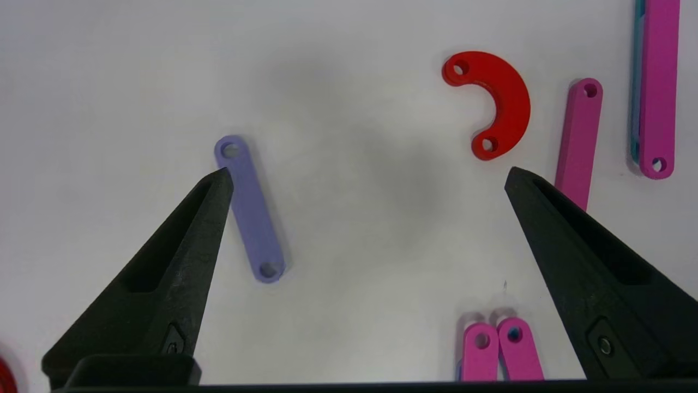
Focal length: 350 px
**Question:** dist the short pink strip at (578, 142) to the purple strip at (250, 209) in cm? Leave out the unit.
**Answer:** 20.5

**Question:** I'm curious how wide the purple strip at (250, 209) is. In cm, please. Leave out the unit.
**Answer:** 1.9

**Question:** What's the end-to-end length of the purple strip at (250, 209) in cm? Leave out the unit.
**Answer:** 8.8

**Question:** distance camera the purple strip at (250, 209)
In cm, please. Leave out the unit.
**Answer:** 20.1

